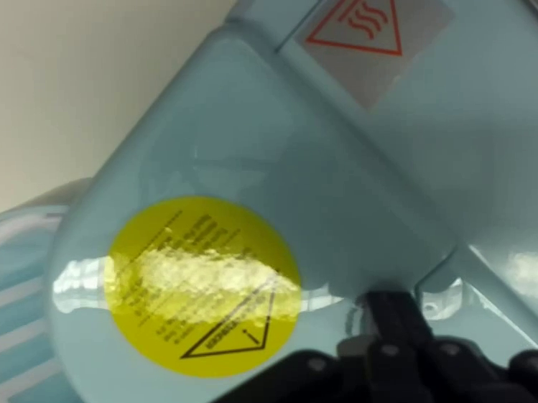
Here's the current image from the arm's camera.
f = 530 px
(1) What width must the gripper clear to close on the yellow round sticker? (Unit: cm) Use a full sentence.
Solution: In reality, the yellow round sticker is 6.5cm wide.
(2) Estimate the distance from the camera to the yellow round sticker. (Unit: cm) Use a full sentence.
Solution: Measured from the camera, the yellow round sticker is 17.0cm away.
